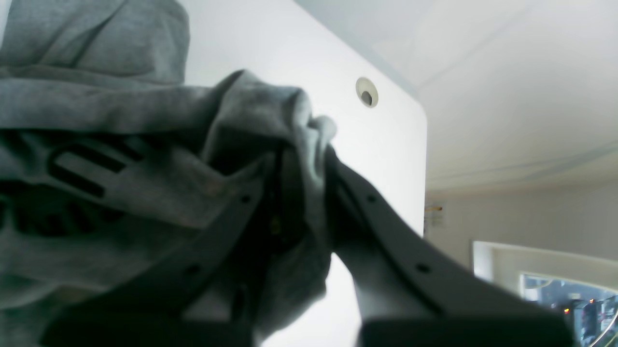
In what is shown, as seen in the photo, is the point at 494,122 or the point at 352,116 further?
the point at 494,122

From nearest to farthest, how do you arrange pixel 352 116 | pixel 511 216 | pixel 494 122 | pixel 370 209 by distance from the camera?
pixel 370 209, pixel 352 116, pixel 494 122, pixel 511 216

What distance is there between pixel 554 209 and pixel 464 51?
3.074ft

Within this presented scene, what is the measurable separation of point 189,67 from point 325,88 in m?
0.227

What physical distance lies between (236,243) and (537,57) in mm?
770

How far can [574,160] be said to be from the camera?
2.966ft

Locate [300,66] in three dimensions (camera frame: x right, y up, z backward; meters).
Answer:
(-0.014, 0.178, -0.439)

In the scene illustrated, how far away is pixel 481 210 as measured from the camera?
1306 mm

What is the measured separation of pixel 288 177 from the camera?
10.0cm

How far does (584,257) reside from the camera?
1006mm

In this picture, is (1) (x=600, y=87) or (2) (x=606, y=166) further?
(2) (x=606, y=166)

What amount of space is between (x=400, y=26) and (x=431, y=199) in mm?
1166

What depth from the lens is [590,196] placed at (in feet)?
3.293

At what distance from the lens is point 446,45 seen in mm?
588

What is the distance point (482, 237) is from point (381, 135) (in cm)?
109.8

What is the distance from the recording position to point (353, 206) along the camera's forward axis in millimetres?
84

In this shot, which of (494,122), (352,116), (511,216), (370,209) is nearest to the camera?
(370,209)

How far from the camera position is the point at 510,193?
121.5 centimetres

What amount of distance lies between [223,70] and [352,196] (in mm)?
330

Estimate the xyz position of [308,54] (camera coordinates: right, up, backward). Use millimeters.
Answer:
(-2, 206, -455)

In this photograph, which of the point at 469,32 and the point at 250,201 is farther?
the point at 469,32

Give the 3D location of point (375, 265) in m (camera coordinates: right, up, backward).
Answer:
(0.018, -0.025, -0.070)

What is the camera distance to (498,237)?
1.239 metres
